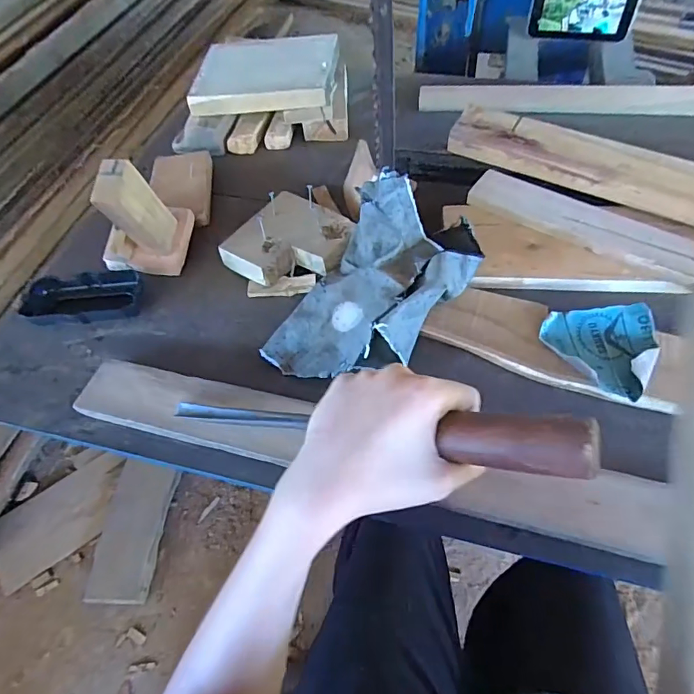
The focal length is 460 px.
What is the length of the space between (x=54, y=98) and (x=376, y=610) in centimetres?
153.0

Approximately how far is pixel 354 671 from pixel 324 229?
452mm

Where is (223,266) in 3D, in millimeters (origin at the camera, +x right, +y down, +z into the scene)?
(-129, -84, 483)

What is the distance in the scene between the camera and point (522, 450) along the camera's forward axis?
0.237 m

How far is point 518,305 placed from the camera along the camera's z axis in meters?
0.414

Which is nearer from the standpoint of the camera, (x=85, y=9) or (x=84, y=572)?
(x=84, y=572)

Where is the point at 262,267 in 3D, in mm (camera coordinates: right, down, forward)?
(-80, -76, 444)

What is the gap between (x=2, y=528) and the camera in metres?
1.022

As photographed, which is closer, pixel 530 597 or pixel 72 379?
pixel 72 379

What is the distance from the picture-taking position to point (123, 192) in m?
0.395

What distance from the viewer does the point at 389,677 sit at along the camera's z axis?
0.456 m

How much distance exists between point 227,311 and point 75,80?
135.2cm

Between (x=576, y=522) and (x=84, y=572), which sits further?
(x=84, y=572)

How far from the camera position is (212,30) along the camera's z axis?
180.3 cm

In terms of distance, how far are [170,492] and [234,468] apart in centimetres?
82.7

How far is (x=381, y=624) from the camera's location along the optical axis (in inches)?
19.41

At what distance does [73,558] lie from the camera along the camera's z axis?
1039 millimetres

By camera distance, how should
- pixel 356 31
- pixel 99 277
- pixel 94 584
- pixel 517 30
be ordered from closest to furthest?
pixel 99 277, pixel 517 30, pixel 94 584, pixel 356 31

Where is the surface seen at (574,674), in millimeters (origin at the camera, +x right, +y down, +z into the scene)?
(256, 367, 521)

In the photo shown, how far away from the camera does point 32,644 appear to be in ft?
3.068

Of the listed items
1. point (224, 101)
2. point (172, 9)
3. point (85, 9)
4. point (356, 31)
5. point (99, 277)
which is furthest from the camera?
point (356, 31)

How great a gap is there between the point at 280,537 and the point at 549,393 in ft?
0.807

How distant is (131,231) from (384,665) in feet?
1.589
